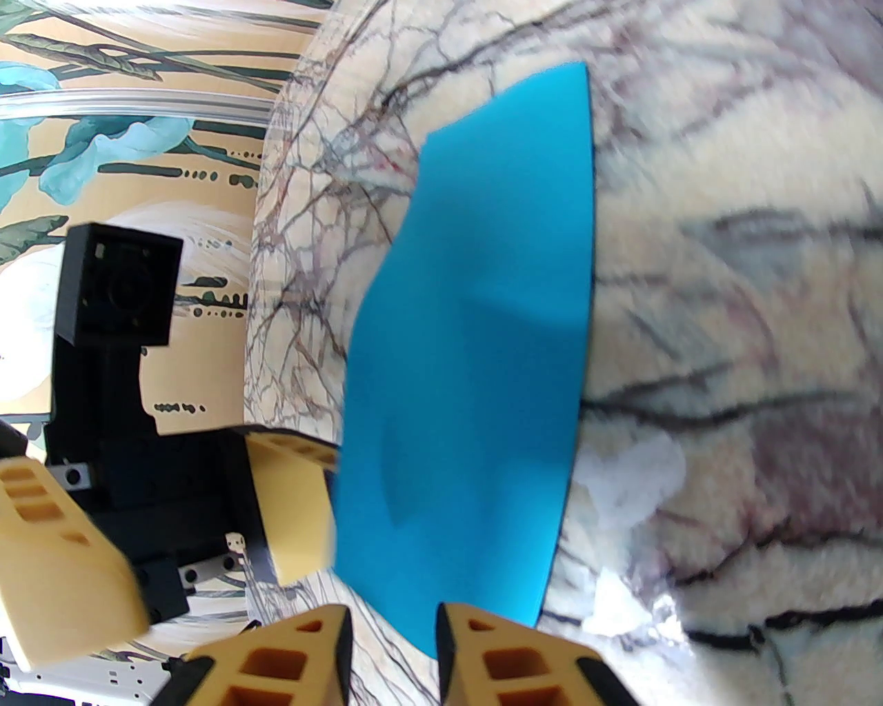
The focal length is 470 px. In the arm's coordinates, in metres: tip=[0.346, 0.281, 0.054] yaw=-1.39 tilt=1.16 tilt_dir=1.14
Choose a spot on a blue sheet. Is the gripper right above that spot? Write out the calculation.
Blue sheet: pixel (467, 361)
Going straight down, the gripper lands at: (410, 587)
Gap right in the image ≈ -0.048 m, after correcting for the viewing angle (in raw pixels, the point is right of the landing spot)
Gap up in the image ≈ 0.053 m
Image right, in the arm's axes = (cos(yaw), sin(yaw)) = (cos(-1.39), sin(-1.39)) = (0.180, -0.984)
Image up, in the arm's axes = (-sin(yaw), cos(yaw)) = (0.984, 0.180)
Move = gap right · image right + gap up · image up = -0.048 · (0.180, -0.984) + 0.053 · (0.984, 0.180) = (0.044, 0.057) m
New position = tip + move = (0.346, 0.281) + (0.044, 0.057) = (0.390, 0.338) m
Length of the move = √(0.044² + 0.057²) = 0.072 m
Lined up (within 0.02 m)? 0.072 ≥ 0.02, so no
